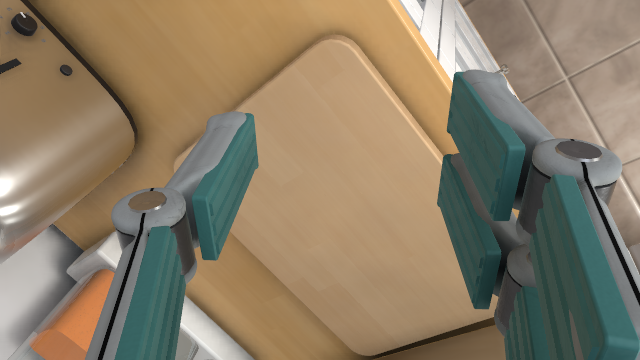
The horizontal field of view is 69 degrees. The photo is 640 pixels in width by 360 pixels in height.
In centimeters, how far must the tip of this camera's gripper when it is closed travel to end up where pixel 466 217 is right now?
3.4

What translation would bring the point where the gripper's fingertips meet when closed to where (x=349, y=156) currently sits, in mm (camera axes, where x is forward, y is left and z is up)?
(406, -26, 23)

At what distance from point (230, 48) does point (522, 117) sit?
460mm

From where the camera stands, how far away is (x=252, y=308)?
75.9 cm

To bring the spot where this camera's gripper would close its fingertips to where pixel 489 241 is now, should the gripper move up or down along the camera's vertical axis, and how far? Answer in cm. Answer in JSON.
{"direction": "down", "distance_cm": 1.8}

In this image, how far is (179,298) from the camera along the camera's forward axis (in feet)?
0.306

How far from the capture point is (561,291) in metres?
0.067

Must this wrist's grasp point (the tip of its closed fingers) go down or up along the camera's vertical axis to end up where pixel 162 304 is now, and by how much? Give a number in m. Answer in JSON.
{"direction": "down", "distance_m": 0.024}

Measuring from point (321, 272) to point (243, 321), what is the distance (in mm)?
216

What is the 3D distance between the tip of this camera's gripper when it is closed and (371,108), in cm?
37.7

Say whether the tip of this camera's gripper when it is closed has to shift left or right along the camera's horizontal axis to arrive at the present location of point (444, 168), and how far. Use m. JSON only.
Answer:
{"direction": "right", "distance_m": 0.029}

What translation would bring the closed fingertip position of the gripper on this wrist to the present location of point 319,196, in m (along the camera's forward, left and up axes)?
(0.447, 0.009, -0.024)

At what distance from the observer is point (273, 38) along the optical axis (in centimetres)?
50.1

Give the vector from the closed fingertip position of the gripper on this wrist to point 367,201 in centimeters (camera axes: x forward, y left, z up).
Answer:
(43.4, -4.9, -2.9)

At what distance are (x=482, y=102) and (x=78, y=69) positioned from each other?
554 mm

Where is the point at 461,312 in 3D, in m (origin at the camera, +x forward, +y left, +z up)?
(0.629, -0.190, -0.177)

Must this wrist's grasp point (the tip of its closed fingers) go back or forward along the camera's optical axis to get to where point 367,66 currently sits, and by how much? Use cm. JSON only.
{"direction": "forward", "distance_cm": 34.4}

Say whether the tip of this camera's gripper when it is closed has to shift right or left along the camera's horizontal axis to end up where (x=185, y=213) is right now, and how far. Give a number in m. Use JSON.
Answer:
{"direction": "left", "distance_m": 0.037}

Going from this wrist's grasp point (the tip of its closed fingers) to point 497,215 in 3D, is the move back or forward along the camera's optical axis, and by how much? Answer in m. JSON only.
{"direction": "back", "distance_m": 0.031}

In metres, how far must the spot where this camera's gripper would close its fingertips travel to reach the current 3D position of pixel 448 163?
0.032
